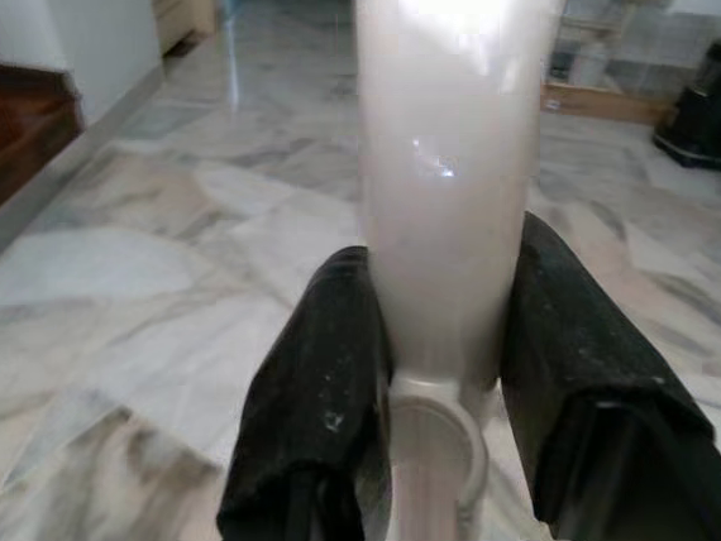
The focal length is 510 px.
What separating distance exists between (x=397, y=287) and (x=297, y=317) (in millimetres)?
14

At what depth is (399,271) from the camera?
6.9cm

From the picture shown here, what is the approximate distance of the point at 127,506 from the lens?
81.5 centimetres

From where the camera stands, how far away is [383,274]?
71mm

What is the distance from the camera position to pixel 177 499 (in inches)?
32.50

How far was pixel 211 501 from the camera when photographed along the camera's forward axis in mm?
825

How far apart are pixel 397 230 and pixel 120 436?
0.97 meters

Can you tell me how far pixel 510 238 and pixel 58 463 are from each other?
38.93 inches

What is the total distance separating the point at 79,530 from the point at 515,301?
925 mm

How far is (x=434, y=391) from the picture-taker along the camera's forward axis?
0.239 feet

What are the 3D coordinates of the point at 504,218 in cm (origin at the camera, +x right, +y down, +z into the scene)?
(1.8, -0.7, 6.5)

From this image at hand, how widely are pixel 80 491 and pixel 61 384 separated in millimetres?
218

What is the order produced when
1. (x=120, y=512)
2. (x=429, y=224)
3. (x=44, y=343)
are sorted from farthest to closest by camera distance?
1. (x=44, y=343)
2. (x=120, y=512)
3. (x=429, y=224)

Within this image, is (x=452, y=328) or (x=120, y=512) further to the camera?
(x=120, y=512)

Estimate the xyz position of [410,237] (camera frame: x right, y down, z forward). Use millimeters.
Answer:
(6, -4, 66)

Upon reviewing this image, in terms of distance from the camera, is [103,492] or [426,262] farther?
[103,492]

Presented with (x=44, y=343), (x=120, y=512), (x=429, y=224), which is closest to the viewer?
(x=429, y=224)

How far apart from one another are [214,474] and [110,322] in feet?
1.37

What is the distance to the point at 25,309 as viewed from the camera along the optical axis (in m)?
1.09

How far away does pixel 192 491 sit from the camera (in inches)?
32.91

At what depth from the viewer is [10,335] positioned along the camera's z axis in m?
1.03

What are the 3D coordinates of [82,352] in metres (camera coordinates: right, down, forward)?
(-0.535, 0.157, 1.013)
